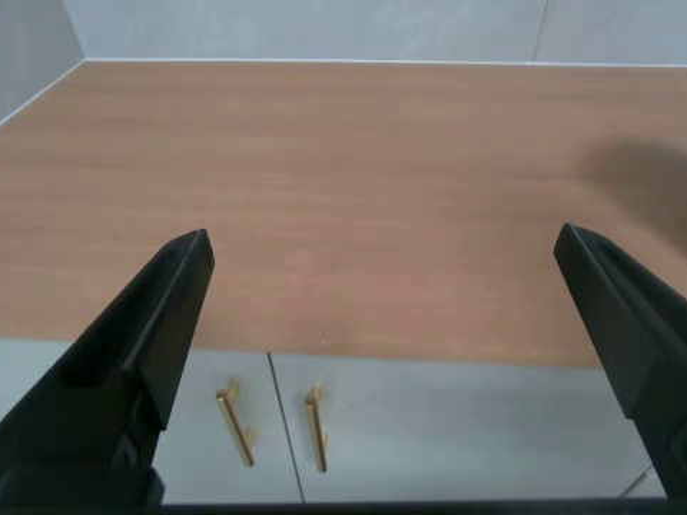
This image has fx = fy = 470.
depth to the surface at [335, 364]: 40.3 cm
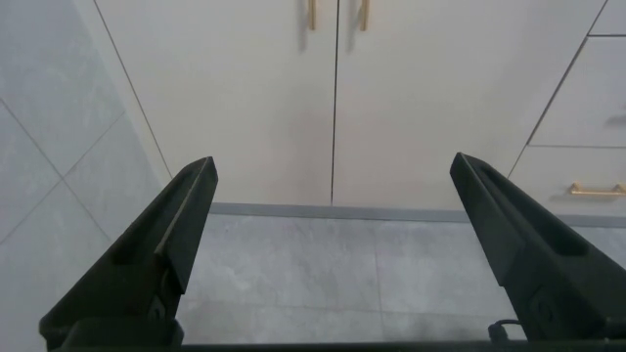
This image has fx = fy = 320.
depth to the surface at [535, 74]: 59.1 cm
